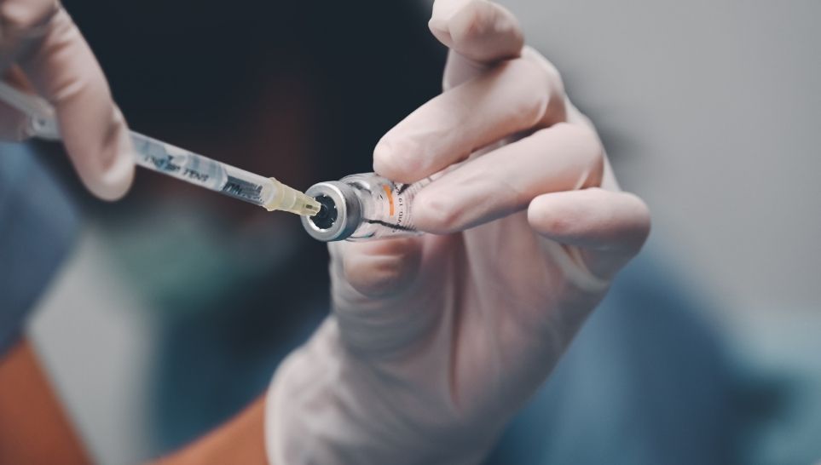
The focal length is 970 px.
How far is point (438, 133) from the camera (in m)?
0.23
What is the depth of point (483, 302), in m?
0.27
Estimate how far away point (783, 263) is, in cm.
25.2
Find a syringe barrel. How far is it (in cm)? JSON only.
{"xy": [201, 170], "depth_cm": 20.7}
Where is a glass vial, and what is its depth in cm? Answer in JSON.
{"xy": [363, 209], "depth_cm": 21.4}
